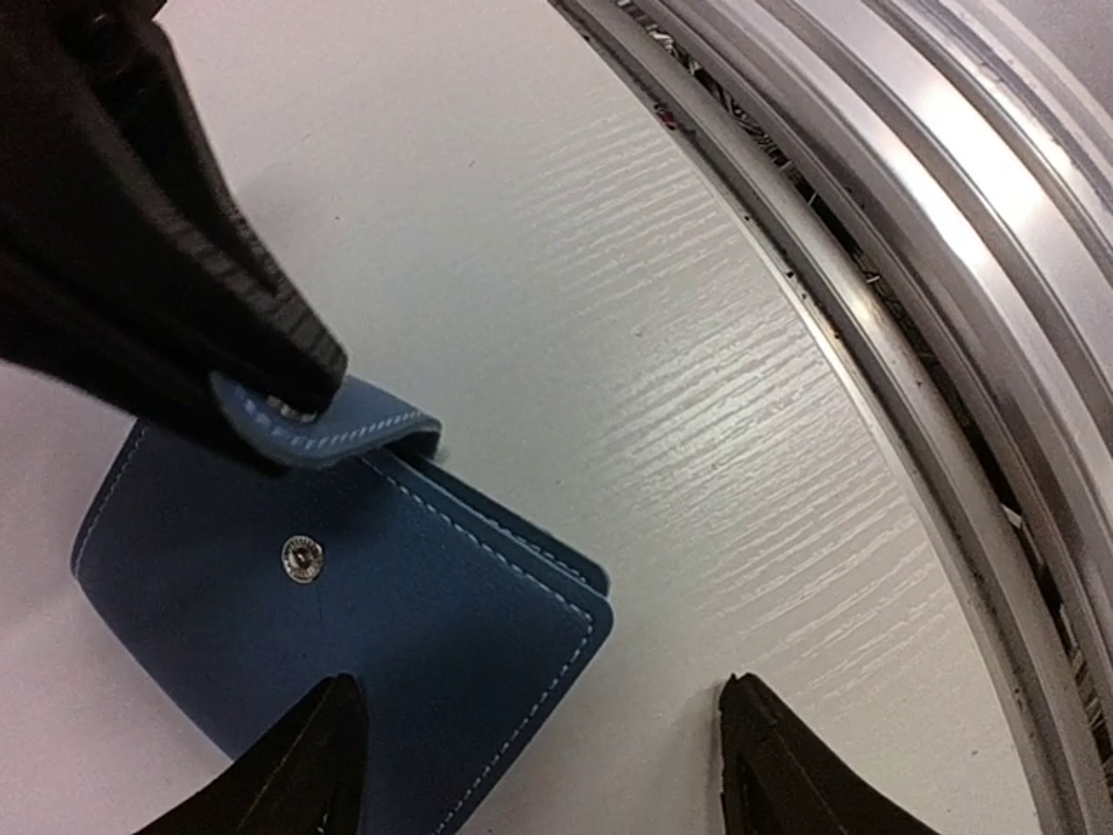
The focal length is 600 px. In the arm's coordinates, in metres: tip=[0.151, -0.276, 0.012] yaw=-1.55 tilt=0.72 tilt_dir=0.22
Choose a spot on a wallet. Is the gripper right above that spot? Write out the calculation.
Wallet: at (249, 583)
Spot straight below the gripper: (538, 714)
Offset right in the image ~ -0.056 m
Offset up in the image ~ 0.020 m
Image right, in the arm's axes = (cos(yaw), sin(yaw)) = (cos(-1.55), sin(-1.55)) = (0.021, -1.000)
Image up, in the arm's axes = (-sin(yaw), cos(yaw)) = (1.000, 0.021)
Move = offset right * image right + offset up * image up = -0.056 * (0.021, -1.000) + 0.020 * (1.000, 0.021) = (0.019, 0.056) m
Goal = tip + move = (0.151, -0.276) + (0.019, 0.056) = (0.170, -0.220) m
Distance to move = sqrt(0.019**2 + 0.056**2) = 0.059 m
Lined up (within 0.02 m)? 0.059 >= 0.02, so no
